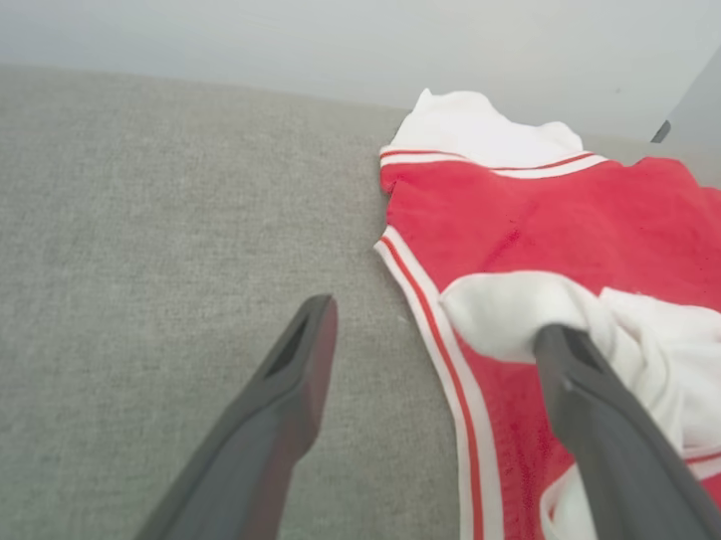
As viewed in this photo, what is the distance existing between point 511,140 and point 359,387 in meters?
0.204

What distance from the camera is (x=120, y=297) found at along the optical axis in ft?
0.673

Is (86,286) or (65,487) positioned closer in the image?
(65,487)

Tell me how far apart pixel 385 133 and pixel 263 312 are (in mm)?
156

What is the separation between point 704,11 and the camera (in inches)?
18.86

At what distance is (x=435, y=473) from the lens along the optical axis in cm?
17.7

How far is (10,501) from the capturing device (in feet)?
0.529

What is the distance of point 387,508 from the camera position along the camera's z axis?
169mm

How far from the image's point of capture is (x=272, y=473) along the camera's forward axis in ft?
0.246

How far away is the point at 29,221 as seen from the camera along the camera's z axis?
0.224m

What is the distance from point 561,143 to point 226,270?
0.237 meters

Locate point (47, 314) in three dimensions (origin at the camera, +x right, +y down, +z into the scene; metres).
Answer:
(-0.114, 0.016, 0.198)

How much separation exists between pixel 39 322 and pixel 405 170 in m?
0.173

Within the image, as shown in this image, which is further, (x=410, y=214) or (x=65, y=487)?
(x=410, y=214)

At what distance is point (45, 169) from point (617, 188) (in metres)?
0.311

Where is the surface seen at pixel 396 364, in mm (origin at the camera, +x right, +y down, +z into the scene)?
(15, 38, 200)

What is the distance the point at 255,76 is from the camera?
502 mm

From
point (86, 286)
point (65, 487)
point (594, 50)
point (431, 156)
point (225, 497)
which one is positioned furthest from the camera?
point (594, 50)

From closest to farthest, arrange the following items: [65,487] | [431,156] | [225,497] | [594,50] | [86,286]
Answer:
[225,497]
[65,487]
[86,286]
[431,156]
[594,50]

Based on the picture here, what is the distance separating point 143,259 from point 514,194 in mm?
187

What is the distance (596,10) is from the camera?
0.472 meters

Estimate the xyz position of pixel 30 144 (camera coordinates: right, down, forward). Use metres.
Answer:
(-0.160, -0.062, 0.255)

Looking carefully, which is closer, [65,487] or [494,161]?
[65,487]
